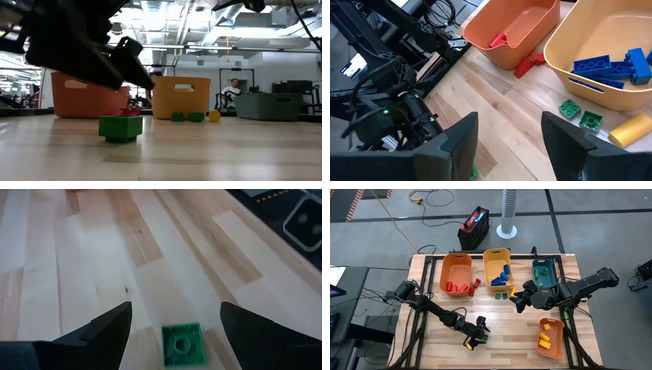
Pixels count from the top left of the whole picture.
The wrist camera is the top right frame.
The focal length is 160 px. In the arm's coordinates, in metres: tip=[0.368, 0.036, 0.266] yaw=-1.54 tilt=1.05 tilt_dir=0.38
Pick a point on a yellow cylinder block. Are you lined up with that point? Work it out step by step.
Yellow cylinder block: at (630, 130)
Where the gripper would land if lowered straight down: (574, 171)
Gap right in the picture ~ 0.104 m
Gap up in the picture ~ 0.052 m
Picture right, in the arm's axes = (cos(yaw), sin(yaw)) = (cos(-1.54), sin(-1.54)) = (0.031, -1.000)
Picture up, in the arm's axes = (-sin(yaw), cos(yaw)) = (1.000, 0.031)
Move = gap right * picture right + gap up * picture up = 0.104 * (0.031, -1.000) + 0.052 * (1.000, 0.031) = (0.055, -0.102) m
Goal = tip + move = (0.368, 0.036) + (0.055, -0.102) = (0.423, -0.066) m
Distance to move = sqrt(0.055**2 + (-0.102)**2) = 0.116 m
Lined up (within 0.02 m)? 0.116 >= 0.02, so no
